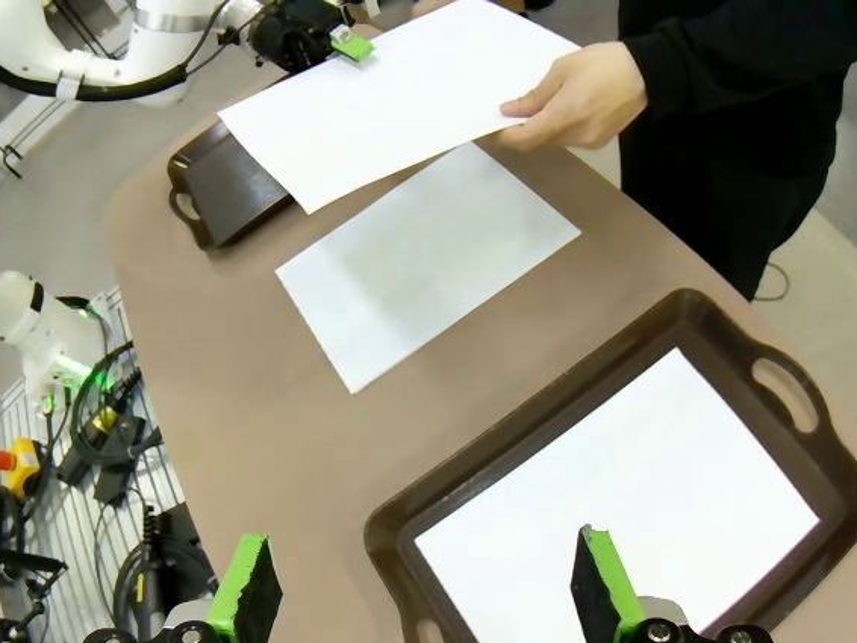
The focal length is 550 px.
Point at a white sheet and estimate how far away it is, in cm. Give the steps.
Location: (383, 283)
Opposite edges: (314, 332), (524, 185)
Size in pixels = √((524 − 314)² + (332 − 185)²) = 256 px
True size ≈ 29.5 cm
Distance from the camera = focal length × true size ÷ size in pixels = 550 × 29.5 ÷ 256 = 63.4 cm
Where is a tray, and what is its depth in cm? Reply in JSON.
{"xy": [798, 434], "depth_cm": 40.7}
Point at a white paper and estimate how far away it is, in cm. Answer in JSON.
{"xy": [663, 469], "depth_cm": 43.7}
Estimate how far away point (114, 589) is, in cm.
68.3
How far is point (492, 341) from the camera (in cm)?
53.8
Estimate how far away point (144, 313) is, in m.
0.699
